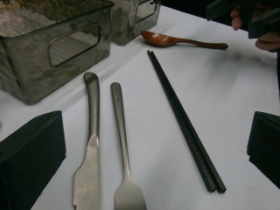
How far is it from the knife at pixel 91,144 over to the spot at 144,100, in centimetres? 9.1 centimetres or so.
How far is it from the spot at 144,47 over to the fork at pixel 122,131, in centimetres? 19.7 centimetres or so.
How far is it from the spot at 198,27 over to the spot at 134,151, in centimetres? 38.0 centimetres or so.
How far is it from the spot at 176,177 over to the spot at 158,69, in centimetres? 16.7 centimetres or so.
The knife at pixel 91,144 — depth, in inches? Somewhere near 7.0 inches.
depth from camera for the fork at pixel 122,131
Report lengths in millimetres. About 193 millimetres.
